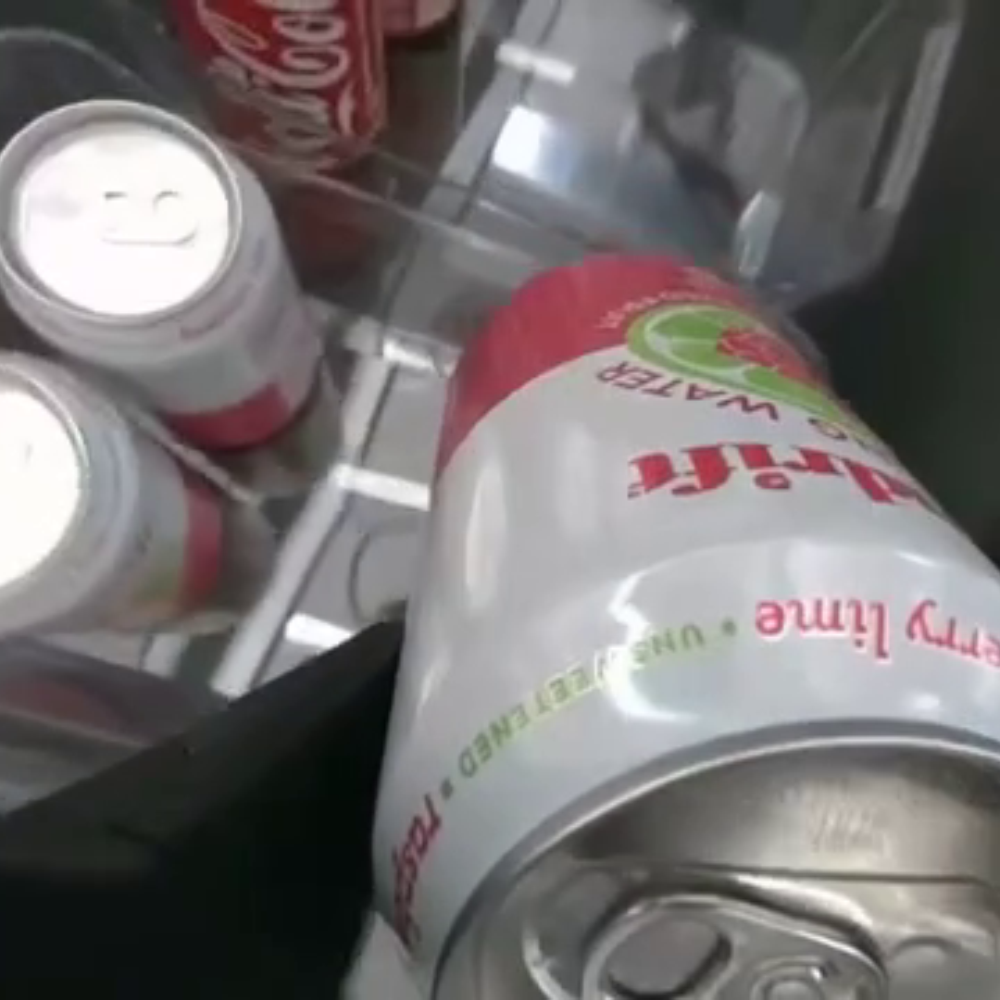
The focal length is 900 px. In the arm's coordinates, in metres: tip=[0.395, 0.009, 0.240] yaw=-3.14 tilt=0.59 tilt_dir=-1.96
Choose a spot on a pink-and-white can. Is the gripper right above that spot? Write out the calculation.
Pink-and-white can: at (740, 668)
Going straight down, the gripper lands at: (718, 665)
Offset right in the image ≈ -0.014 m (measured parallel to the ground, though from here the point appears right of the landing spot)
Offset up in the image ≈ -0.001 m
Image right, in the arm's axes = (cos(yaw), sin(yaw)) = (cos(-3.14), sin(-3.14)) = (-1.000, -0.002)
Image up, in the arm's axes = (-sin(yaw), cos(yaw)) = (0.002, -1.000)
Move = offset right × image right + offset up × image up = -0.014 × (-1.000, -0.002) + (-0.001) × (0.002, -1.000) = (0.014, 0.001) m
Target = tip + move = (0.395, 0.009) + (0.014, 0.001) = (0.409, 0.010) m
Length of the move = √(0.014² + 0.001²) = 0.014 m
Lined up (within 0.02 m)? 0.014 < 0.02, so yes
